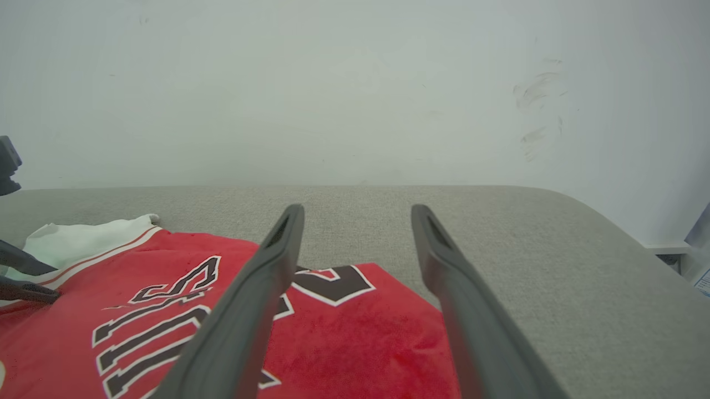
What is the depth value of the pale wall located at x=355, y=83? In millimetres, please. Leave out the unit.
521
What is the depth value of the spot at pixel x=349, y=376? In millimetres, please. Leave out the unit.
148
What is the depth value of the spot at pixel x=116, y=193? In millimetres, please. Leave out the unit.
417
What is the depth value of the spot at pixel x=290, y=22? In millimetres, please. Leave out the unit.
477
